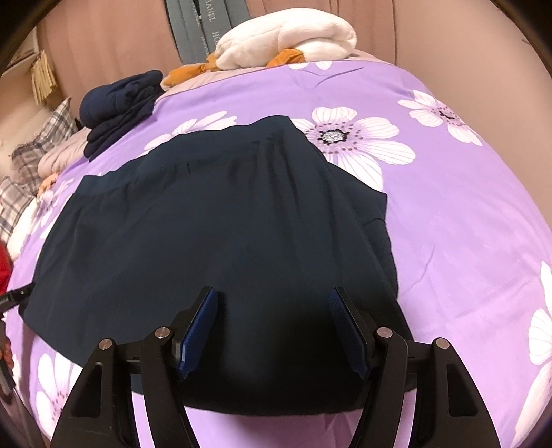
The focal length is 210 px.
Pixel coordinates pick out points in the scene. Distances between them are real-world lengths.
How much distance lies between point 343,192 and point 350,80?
0.446m

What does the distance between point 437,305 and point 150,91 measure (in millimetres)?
806

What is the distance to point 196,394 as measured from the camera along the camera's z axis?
0.298 ft

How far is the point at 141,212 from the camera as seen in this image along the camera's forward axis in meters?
0.197

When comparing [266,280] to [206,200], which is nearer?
[266,280]

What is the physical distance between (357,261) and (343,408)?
0.280ft

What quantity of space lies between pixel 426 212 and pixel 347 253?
0.384 ft

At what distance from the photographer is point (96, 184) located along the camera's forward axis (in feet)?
0.928

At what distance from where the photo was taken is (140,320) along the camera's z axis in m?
0.122

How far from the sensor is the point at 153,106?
46.1 centimetres

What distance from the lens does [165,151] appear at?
25.9 cm

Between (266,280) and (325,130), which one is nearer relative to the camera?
(266,280)

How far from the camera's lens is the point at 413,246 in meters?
0.150

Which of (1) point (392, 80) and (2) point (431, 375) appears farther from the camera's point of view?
(1) point (392, 80)

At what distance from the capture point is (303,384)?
9.0cm

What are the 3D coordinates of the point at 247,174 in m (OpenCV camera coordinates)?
(-0.026, -0.059, 0.194)

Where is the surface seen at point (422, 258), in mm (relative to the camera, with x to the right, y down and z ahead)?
(119, 18, 142)

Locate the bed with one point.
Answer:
[465, 224]
